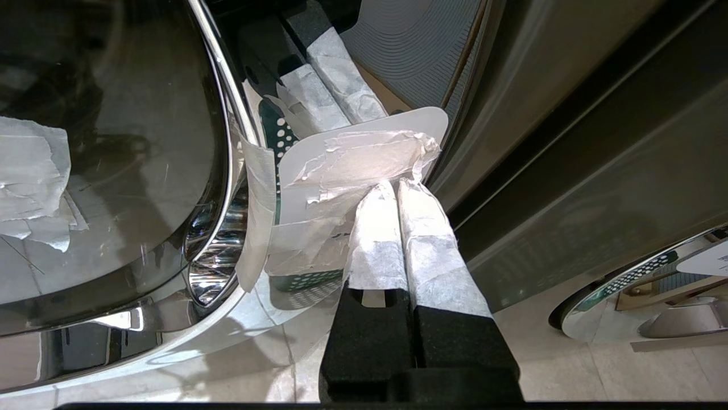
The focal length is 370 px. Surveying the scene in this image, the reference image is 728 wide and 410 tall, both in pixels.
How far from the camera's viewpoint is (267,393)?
2.070 feet
